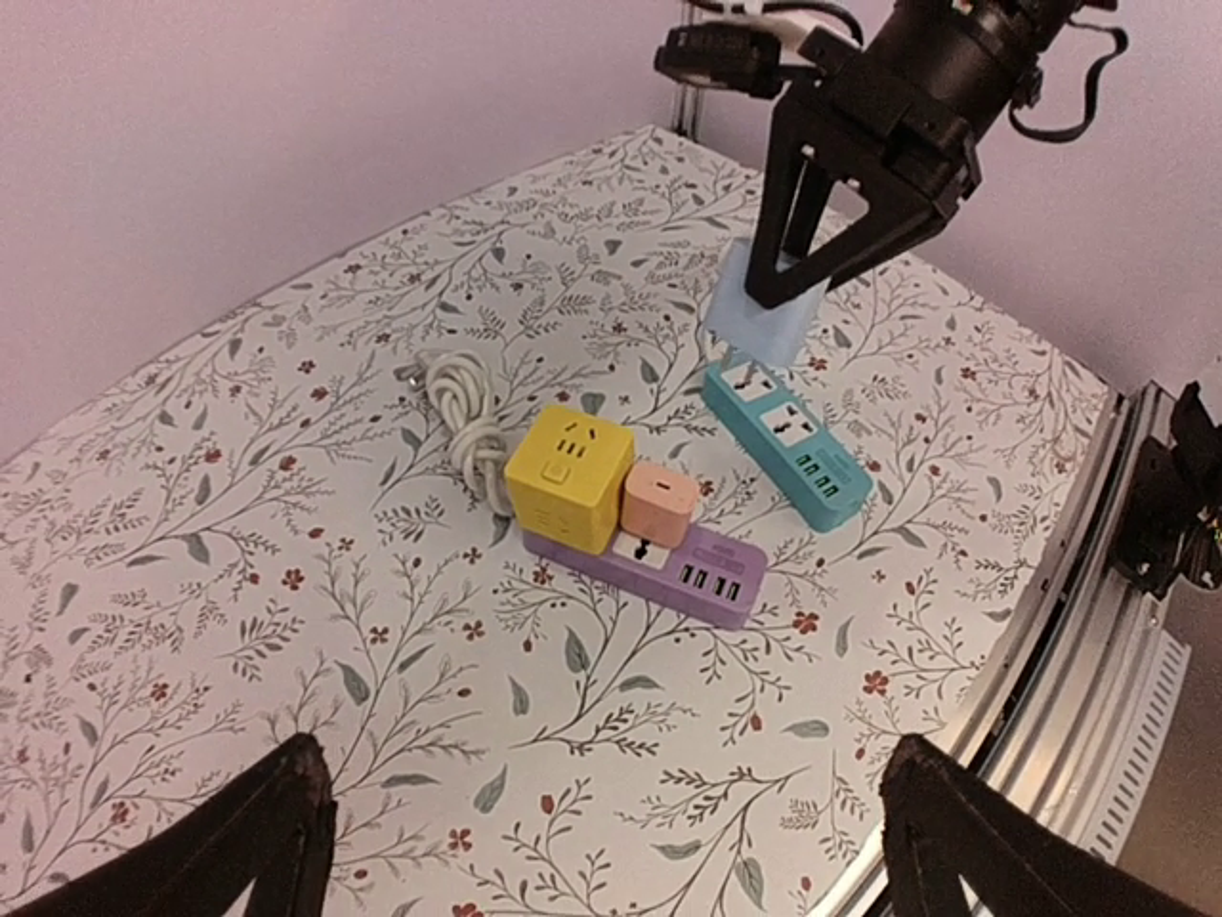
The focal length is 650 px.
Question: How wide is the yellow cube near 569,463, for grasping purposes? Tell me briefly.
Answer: The yellow cube near 569,463: about 6.4 centimeters.

